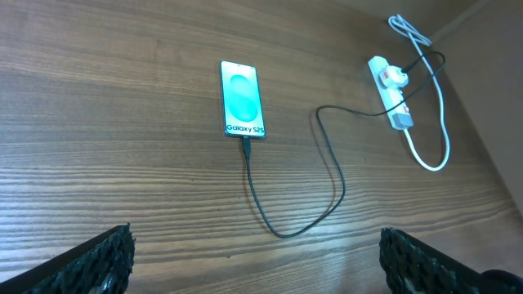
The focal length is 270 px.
To reach the phone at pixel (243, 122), the hand has to go left.
The along-axis distance from the fingertips to the phone works out to 13.2 inches.
